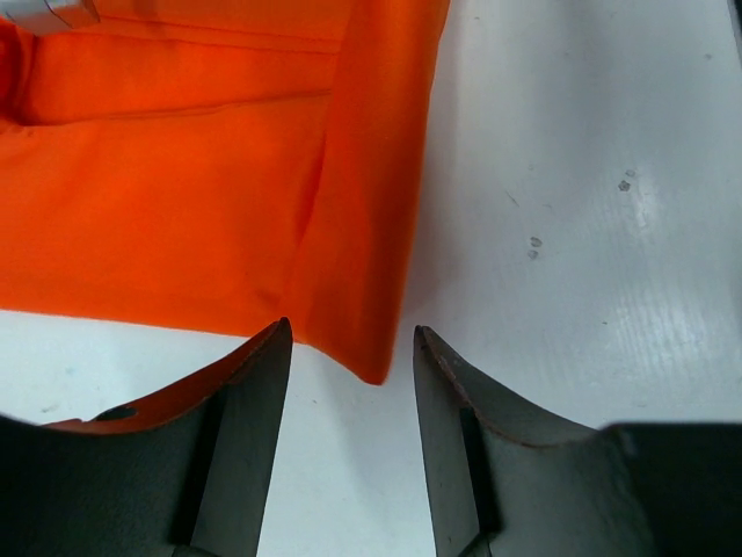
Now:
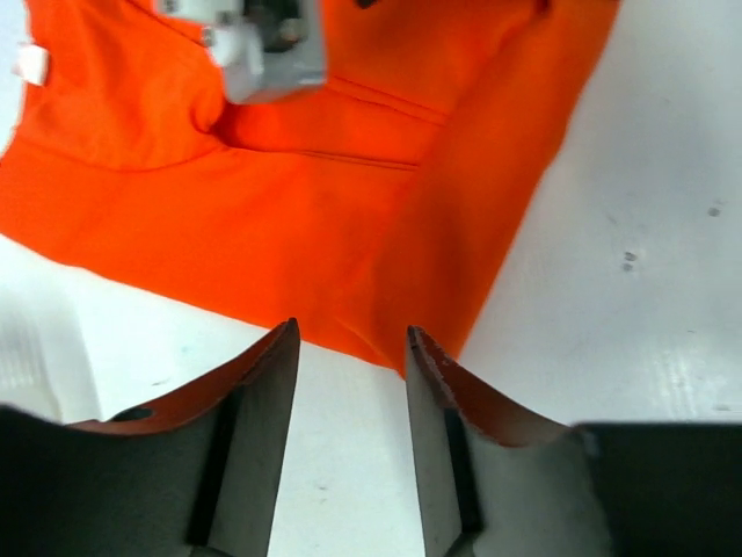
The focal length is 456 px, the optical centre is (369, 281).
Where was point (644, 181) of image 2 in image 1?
[545, 154]
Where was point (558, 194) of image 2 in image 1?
[451, 173]
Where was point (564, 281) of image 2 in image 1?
[464, 274]
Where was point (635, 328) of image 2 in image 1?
[544, 323]
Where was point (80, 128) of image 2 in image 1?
out of view
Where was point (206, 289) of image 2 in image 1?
[81, 302]
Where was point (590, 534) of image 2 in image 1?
on the gripper
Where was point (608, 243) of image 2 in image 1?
[509, 227]
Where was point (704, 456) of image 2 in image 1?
on the gripper
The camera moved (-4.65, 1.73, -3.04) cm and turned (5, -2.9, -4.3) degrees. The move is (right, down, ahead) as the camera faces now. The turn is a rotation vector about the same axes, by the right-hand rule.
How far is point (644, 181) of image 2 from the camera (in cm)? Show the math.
In image 1: (545, 154)
Lens distortion: small
With the camera's turn undone = (545, 154) rotated by (-5, 2.9, 4.3) degrees = (576, 208)
Disparity in x = 576 - 644 = -68 px
Pixels from centre = 576 - 369 = 207 px
Depth = (focal length × move right - pixels from centre × move ahead) / disparity = (456 × (-4.65) - 207 × (-3.04)) / (-68) = (-2120.4 - (-629.28)) / (-68) = -1491.12 / (-68) = 21.9 cm
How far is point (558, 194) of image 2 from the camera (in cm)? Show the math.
In image 1: (451, 173)
Lens distortion: small
With the camera's turn undone = (451, 173) rotated by (-5, 2.9, 4.3) degrees = (480, 221)
Disparity in x = 480 - 558 = -78 px
Pixels from centre = 480 - 369 = 111 px
Depth = (focal length × move right - pixels from centre × move ahead) / disparity = (456 × (-4.65) - 111 × (-3.04)) / (-78) = (-2120.4 - (-337.44)) / (-78) = -1782.96 / (-78) = 22.9 cm
